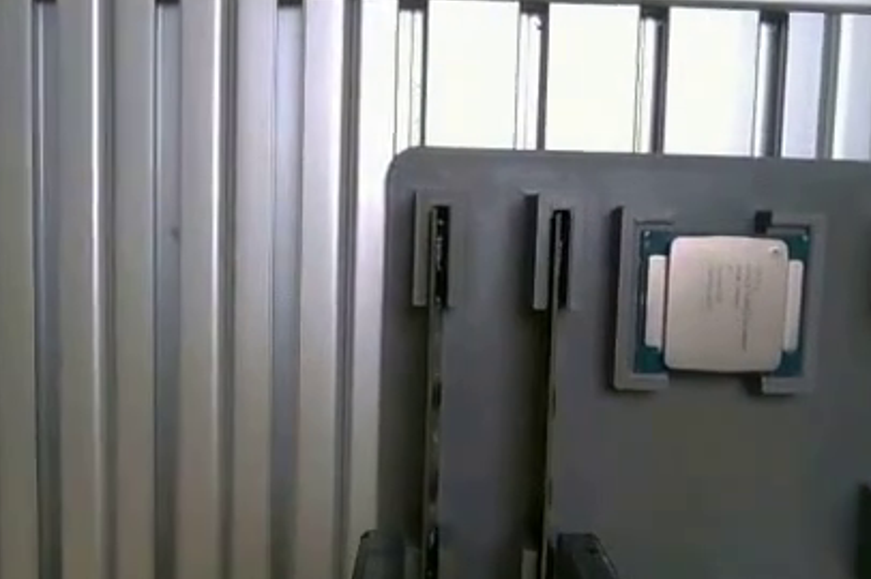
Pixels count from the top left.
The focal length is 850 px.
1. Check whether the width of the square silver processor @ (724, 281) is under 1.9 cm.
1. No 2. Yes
1
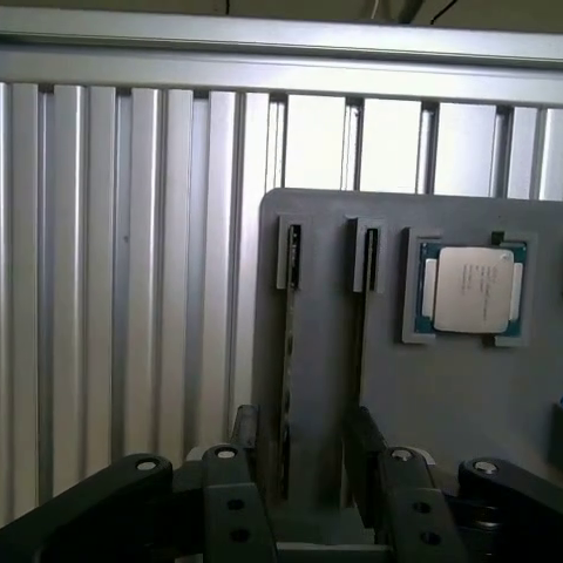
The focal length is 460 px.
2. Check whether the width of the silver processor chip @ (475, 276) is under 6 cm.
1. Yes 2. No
1
